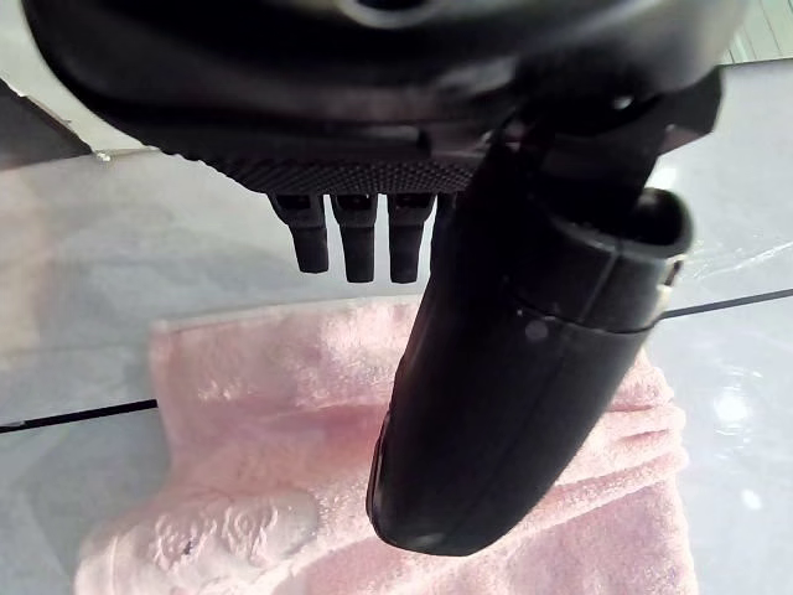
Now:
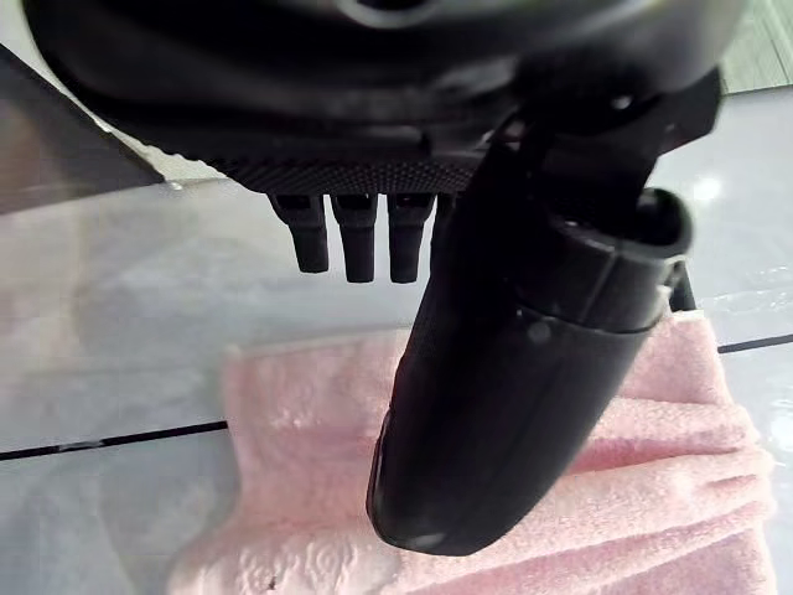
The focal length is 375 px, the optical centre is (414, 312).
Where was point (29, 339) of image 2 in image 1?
out of view
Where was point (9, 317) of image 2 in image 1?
out of view
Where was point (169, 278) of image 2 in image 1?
[98, 249]
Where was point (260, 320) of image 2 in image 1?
[197, 293]
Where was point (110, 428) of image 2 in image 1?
[34, 409]
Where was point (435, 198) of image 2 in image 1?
on the gripper
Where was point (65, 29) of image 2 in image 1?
on the gripper
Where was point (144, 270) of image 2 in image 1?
[71, 241]
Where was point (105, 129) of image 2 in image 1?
[22, 84]
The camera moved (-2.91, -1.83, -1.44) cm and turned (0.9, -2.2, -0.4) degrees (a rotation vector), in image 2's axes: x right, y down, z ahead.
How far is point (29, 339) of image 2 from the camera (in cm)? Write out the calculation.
In image 1: out of view, so can't triangulate
Estimated depth: about 32.1 cm
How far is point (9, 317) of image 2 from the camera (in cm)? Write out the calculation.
In image 1: out of view, so can't triangulate
Estimated depth: about 32.5 cm
